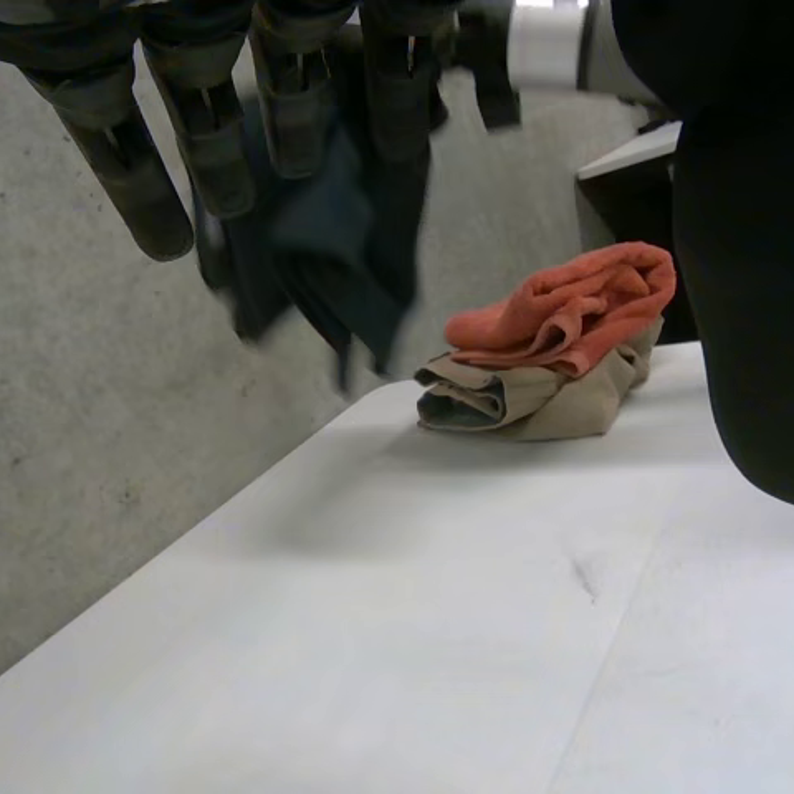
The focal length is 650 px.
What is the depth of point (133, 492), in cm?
71.9
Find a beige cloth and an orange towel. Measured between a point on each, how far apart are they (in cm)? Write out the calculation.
Beige cloth: at (525, 404), depth: about 62.2 cm
Orange towel: at (576, 310), depth: about 63.5 cm
Difference in the image plane: about 10.6 cm
Depth difference = 63.5 - 62.2 = 1.3 cm
Distance = sqrt(difference in the image plane^2 + depth difference^2) = sqrt(10.6^2 + 1.3^2) = 10.7 cm
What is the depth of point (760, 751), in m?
0.286
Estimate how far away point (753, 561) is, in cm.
39.5
